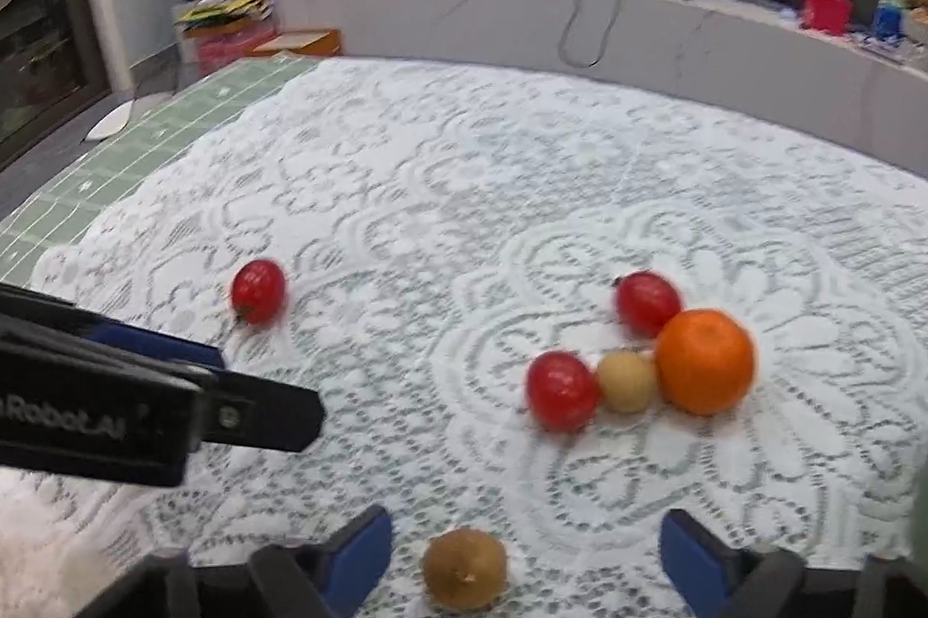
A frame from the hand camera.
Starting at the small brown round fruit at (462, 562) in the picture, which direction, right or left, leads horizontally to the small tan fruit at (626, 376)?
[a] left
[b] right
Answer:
b
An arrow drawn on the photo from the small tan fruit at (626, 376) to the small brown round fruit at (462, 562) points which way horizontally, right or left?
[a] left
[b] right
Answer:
a
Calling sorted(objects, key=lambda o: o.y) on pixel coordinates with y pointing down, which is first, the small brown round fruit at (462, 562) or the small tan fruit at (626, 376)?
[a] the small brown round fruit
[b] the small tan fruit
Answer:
b
